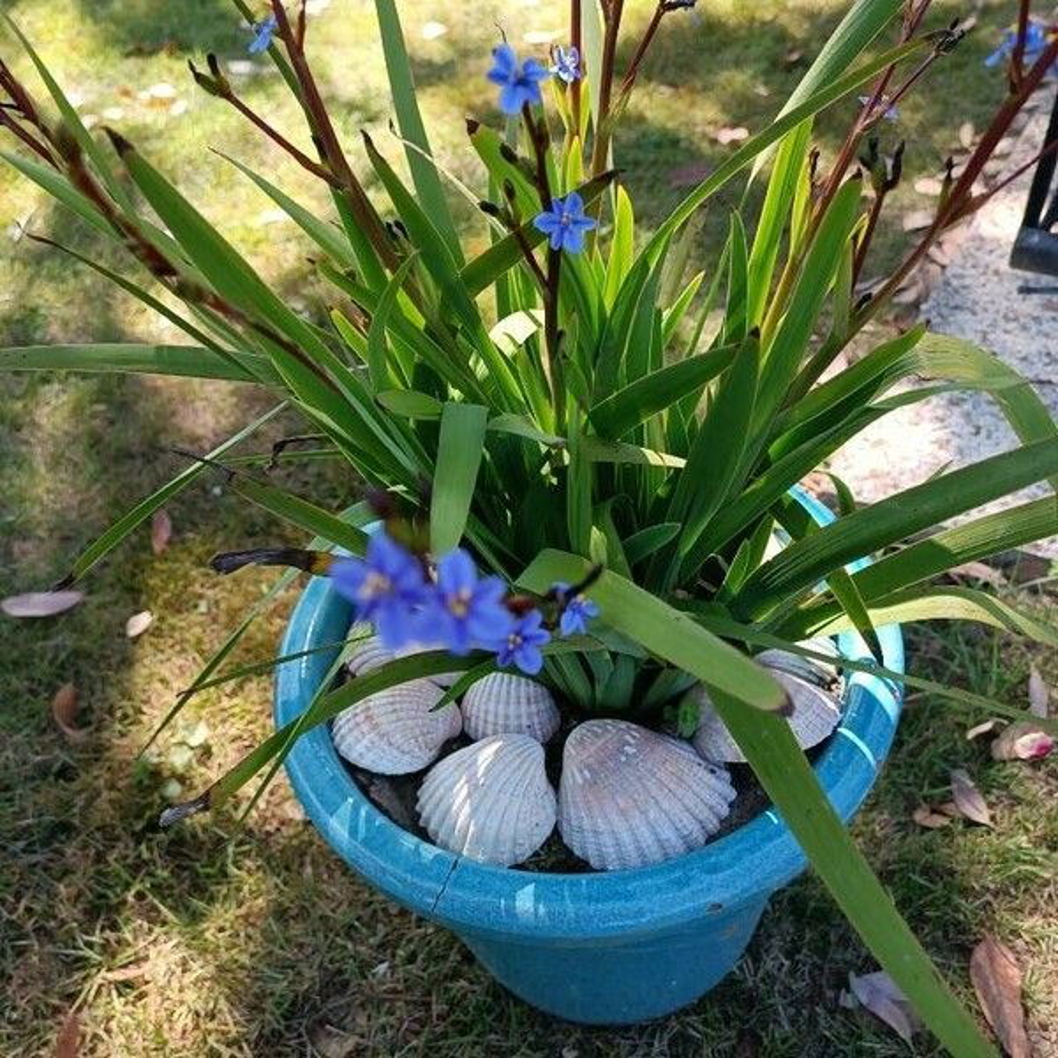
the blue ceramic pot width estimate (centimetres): 26.0
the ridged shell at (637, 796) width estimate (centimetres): 7.8
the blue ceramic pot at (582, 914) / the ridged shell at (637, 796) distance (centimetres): 6.7
